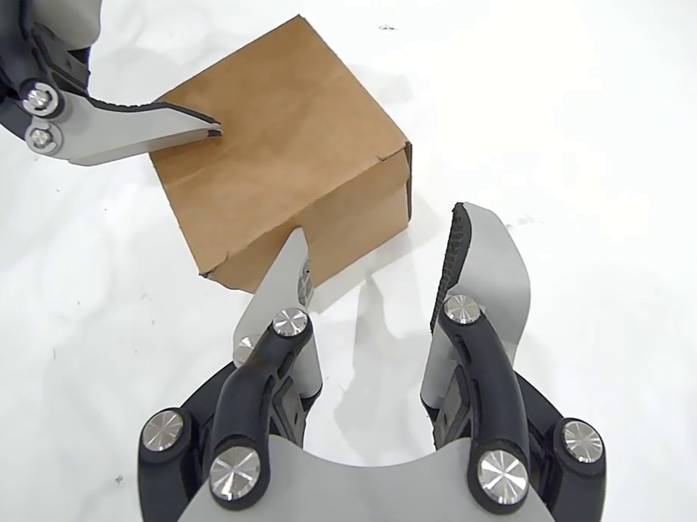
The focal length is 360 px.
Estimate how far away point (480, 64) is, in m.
0.227
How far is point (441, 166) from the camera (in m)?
0.208
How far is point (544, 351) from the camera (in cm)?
17.3
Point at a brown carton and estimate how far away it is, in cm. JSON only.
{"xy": [306, 151], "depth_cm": 12.7}
